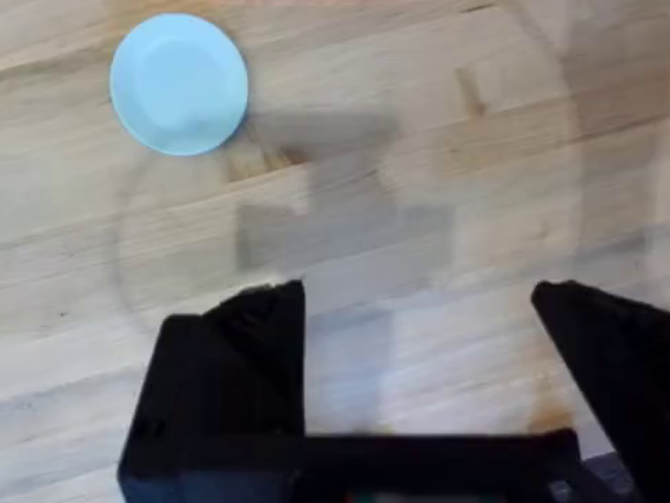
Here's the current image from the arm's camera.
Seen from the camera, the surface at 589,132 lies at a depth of 48.0 centimetres.
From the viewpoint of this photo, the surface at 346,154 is 45.6 centimetres away.
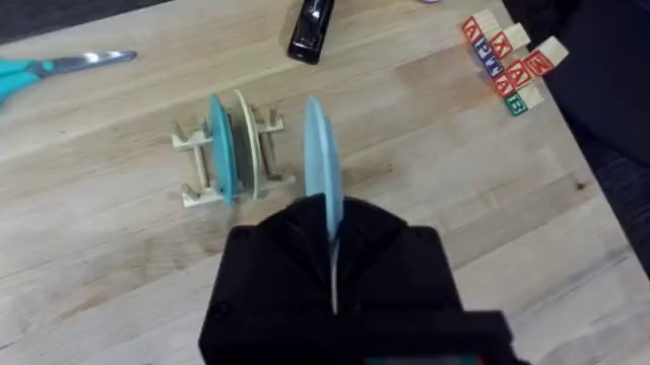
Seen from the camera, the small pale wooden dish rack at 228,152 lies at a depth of 32.4 centimetres.
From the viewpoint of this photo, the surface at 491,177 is 49.7 centimetres away.
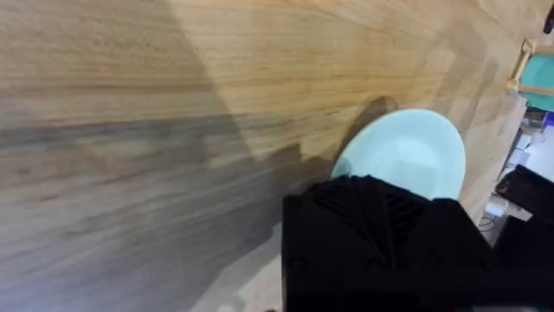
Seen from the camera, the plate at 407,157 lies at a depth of 19.9 centimetres.
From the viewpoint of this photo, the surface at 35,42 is 7.6 centimetres away.
